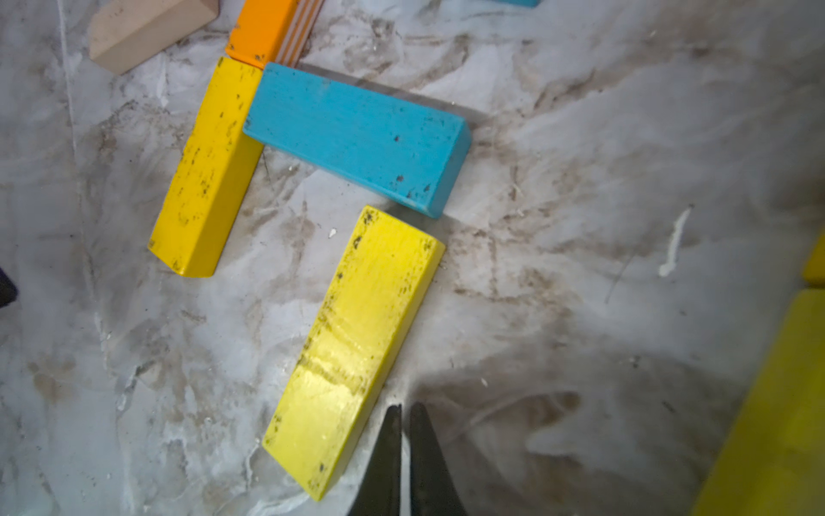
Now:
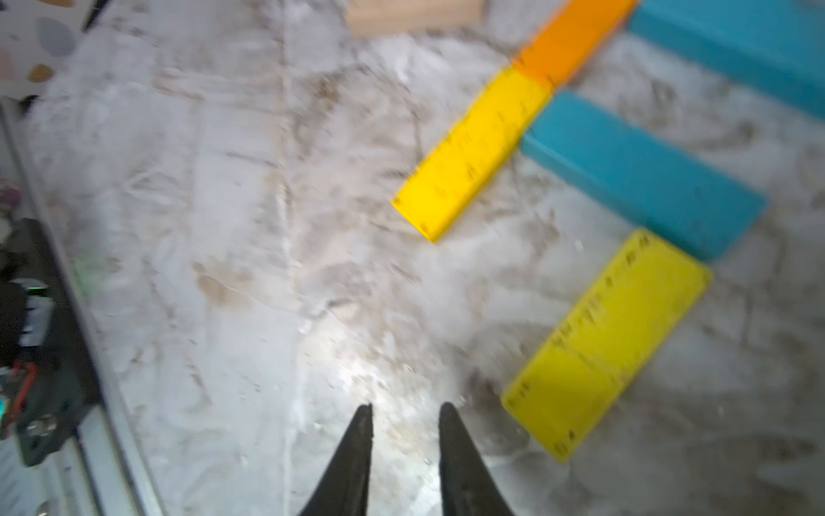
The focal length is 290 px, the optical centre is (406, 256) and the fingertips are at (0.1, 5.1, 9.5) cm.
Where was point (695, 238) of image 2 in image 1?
[403, 196]
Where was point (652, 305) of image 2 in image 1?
[378, 288]
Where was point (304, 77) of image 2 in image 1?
[87, 132]
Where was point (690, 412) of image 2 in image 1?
[456, 393]
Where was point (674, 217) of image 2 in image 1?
[381, 177]
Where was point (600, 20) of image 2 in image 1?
out of view
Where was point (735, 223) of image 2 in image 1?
[436, 164]
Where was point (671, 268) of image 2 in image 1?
[392, 240]
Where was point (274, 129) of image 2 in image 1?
[71, 197]
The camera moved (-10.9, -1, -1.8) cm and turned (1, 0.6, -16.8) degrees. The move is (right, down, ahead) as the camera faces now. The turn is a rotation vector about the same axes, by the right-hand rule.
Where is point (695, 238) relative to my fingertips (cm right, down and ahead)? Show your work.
Same point in image 1: (403, 196)
Lens distortion: small
With the camera's turn undone = (403, 196) rotated by (-1, -0.6, 16.8) degrees = (417, 202)
Parallax in x = 417 − 695 = -278 px
Pixels from centre = 417 − 406 = 11 px
Depth = (focal length × move right − pixels from centre × move ahead) ÷ parallax = (290 × (-10.9) − 11 × (-1.8)) ÷ (-278) = (-3161 − (-19.8)) ÷ (-278) = -3141.2 ÷ (-278) = 11.3 cm
Right of the camera = (x − centre x) × depth ÷ focal length = (695 − 406) × 11.3 ÷ 290 = 11.3 cm
Down from the camera = (y − centre y) × depth ÷ focal length = (238 − 256) × 11.3 ÷ 290 = -0.7 cm
Offset = (right, down, depth) − fingertips = (11.3, -0.7, 11.3) − (0.1, 5.1, 9.5) = (11.2, -5.8, 1.8) cm
Between the fingers? no
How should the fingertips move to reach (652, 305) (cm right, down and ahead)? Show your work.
Same point in image 1: (378, 288)
Lens distortion: small
With the camera's turn undone = (378, 288) rotated by (-1, -0.6, 16.8) degrees = (366, 283)
Parallax in x = 366 − 652 = -286 px
Pixels from centre = 366 − 406 = -40 px
Depth = (focal length × move right − pixels from centre × move ahead) ÷ parallax = (290 × (-10.9) − (-40) × (-1.8)) ÷ (-286) = (-3161 − 72) ÷ (-286) = -3233 ÷ (-286) = 11.3 cm
Right of the camera = (x − centre x) × depth ÷ focal length = (652 − 406) × 11.3 ÷ 290 = 9.6 cm
Down from the camera = (y − centre y) × depth ÷ focal length = (305 − 256) × 11.3 ÷ 290 = 1.9 cm
Offset = (right, down, depth) − fingertips = (9.6, 1.9, 11.3) − (0.1, 5.1, 9.5) = (9.5, -3.2, 1.8) cm
Between the fingers? no
